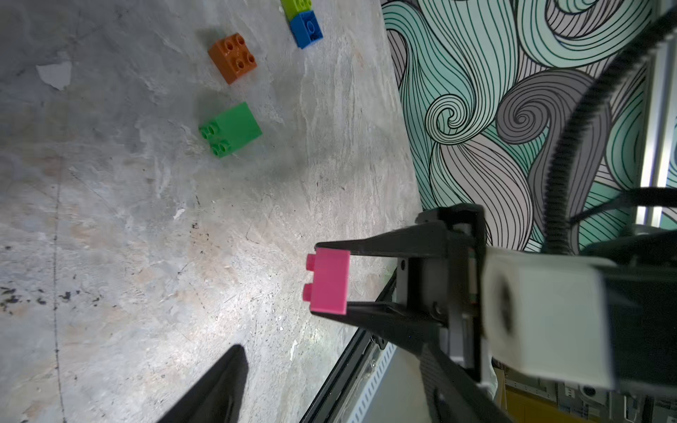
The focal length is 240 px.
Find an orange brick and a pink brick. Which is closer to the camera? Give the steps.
Orange brick: pixel (233, 56), depth ≈ 24.3 cm
Pink brick: pixel (328, 280), depth ≈ 13.7 cm
Depths: 13.7 < 24.3
Closer to the camera: pink brick
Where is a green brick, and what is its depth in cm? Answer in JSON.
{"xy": [231, 130], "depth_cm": 22.4}
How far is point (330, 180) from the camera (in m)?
0.373
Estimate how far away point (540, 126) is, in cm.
50.2
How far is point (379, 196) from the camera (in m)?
0.481
